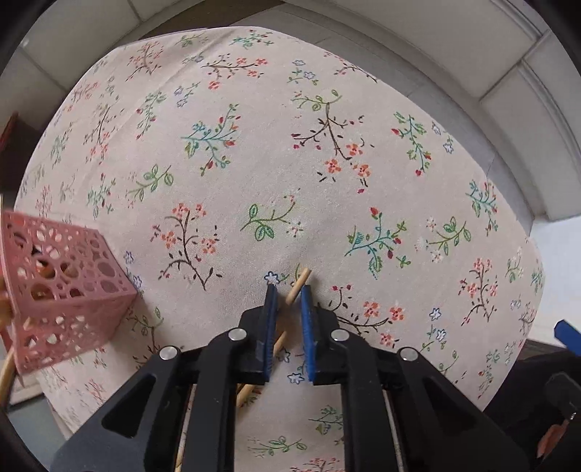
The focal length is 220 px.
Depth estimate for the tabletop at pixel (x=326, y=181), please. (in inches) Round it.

It's about 5 in away.

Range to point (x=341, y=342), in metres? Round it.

0.07 m or so.

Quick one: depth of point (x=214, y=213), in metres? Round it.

Depth: 0.13 m.

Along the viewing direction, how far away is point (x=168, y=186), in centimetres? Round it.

That's 13 cm.

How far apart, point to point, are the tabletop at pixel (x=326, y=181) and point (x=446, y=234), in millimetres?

About 93 mm.

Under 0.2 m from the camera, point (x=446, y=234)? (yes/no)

Yes.

